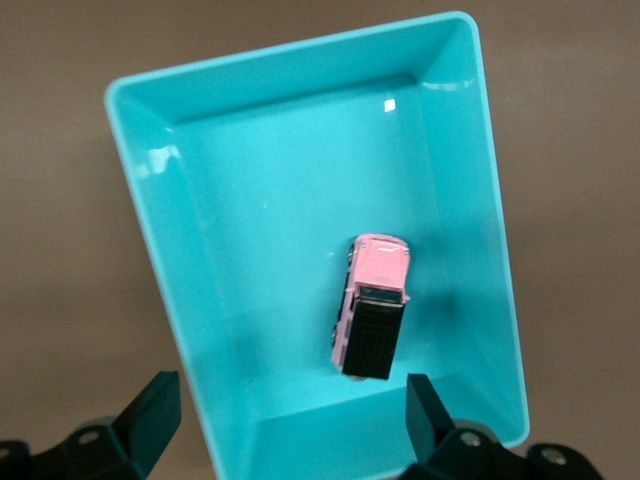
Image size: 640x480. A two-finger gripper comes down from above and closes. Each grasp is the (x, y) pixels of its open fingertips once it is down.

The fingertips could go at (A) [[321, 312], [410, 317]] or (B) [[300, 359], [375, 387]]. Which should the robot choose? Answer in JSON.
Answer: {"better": "A", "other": "slips"}

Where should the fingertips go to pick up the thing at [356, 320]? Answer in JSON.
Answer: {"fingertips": [[325, 303], [408, 315]]}

